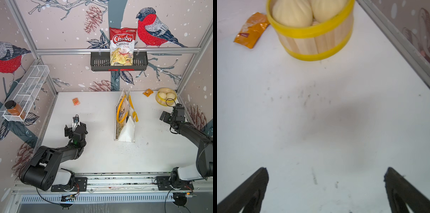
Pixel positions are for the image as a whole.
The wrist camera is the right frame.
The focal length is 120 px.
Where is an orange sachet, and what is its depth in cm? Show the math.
Pixel: (251, 30)
Edges: (244, 24), (260, 36)
Size in pixels = √((260 − 244)² + (36 − 24)²) = 20 px
True size ≈ 5.1 cm
Distance = focal length × true size / size in pixels = 120 × 5.1 / 20 = 30.6 cm
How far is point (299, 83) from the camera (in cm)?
23.3
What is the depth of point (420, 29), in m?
0.26
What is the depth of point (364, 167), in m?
0.17
